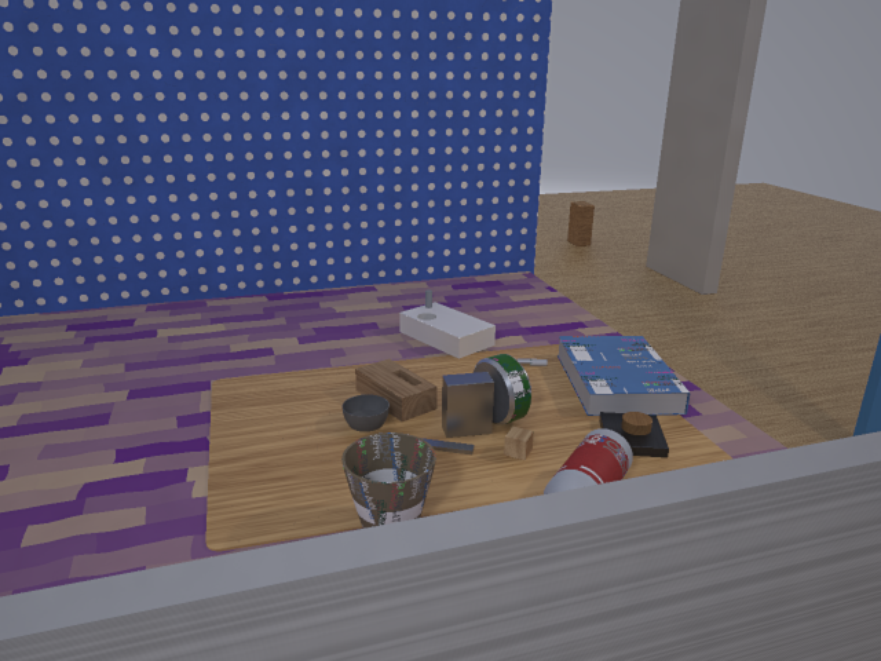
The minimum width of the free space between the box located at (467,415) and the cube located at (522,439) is 1.3 inches.
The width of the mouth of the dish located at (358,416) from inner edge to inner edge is 2.2 inches.
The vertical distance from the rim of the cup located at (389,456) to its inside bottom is 2.7 inches.
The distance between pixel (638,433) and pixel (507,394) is 6.4 inches.
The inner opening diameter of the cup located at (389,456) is 3.3 inches.
